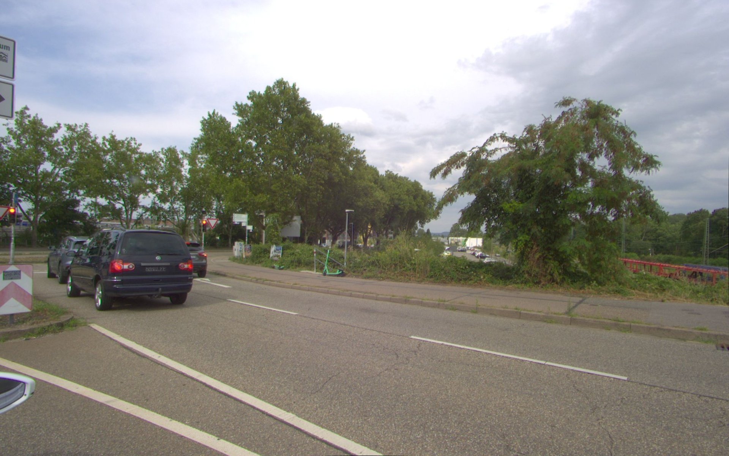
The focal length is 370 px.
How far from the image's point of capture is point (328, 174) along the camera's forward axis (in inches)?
1887

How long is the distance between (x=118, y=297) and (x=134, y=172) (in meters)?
50.5

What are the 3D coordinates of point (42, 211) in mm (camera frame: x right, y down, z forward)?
(-37070, -2610, 42878)

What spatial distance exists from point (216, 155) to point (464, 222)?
120 feet

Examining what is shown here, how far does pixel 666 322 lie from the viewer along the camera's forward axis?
7038mm

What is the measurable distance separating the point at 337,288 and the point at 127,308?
589cm

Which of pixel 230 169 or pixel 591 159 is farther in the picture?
pixel 230 169

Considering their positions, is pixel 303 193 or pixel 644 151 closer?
pixel 644 151

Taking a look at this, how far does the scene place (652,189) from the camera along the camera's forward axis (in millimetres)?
10426

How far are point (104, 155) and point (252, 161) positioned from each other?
967 inches

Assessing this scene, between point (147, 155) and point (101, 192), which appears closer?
point (101, 192)

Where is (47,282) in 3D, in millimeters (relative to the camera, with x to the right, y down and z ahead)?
(-10718, 1559, 12576)

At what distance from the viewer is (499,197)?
1269cm

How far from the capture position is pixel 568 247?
1114cm

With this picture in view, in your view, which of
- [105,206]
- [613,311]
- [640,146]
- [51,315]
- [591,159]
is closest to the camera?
[51,315]

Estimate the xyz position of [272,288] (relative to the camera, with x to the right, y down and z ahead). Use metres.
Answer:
(-3.28, 1.83, 13.27)

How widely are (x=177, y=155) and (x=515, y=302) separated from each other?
206ft

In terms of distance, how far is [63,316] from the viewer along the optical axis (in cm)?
640

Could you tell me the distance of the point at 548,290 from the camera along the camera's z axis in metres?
11.4

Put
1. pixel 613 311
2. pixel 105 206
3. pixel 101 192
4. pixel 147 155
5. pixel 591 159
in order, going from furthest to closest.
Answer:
pixel 147 155, pixel 105 206, pixel 101 192, pixel 591 159, pixel 613 311

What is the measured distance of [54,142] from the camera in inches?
1621

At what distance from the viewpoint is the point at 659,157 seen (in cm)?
972

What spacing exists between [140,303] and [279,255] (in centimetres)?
1319
